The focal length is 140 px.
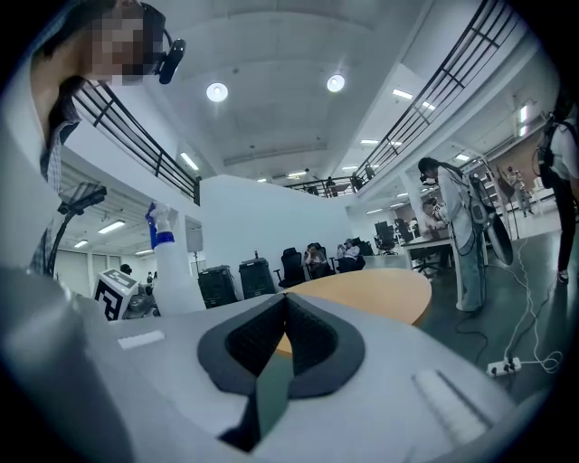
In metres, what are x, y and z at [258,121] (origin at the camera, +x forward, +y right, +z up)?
(3.606, -0.990, 3.402)

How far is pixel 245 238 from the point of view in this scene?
111.07 inches

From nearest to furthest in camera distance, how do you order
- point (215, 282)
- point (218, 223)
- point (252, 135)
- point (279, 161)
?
point (215, 282) → point (218, 223) → point (252, 135) → point (279, 161)

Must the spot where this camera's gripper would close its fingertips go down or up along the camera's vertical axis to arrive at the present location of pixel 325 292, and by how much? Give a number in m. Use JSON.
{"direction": "down", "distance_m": 0.322}

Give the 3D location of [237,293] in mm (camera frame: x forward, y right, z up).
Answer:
(2535, -1063, -1314)

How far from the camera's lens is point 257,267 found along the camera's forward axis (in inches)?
85.90

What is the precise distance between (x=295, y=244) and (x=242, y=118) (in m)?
4.033

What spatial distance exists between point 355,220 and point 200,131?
621.4 centimetres

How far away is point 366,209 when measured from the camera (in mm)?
5210

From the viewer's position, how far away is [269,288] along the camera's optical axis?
2.120m

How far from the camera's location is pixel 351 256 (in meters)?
2.530

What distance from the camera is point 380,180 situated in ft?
10.900

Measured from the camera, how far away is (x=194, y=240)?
5.968 feet

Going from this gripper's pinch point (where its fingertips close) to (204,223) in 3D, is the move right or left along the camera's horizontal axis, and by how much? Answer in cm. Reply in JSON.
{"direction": "left", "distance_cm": 190.7}

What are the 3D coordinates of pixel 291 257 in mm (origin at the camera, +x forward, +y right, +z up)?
(2722, 43, -570)

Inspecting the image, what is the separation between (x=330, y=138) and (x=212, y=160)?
4526mm

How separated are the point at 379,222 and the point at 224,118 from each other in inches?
273.43

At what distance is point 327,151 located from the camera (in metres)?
5.427

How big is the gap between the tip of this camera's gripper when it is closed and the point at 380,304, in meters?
0.532

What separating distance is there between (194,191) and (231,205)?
1102 millimetres

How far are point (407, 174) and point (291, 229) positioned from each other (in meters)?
3.100

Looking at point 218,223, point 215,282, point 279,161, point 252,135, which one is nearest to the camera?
point 215,282

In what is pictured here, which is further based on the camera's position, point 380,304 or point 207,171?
point 207,171

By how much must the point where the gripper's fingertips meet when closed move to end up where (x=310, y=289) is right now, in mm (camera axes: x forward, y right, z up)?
(769, 150, -360)

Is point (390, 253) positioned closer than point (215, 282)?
No

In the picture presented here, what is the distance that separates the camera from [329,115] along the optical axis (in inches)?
147.22

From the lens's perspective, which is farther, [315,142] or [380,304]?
[315,142]
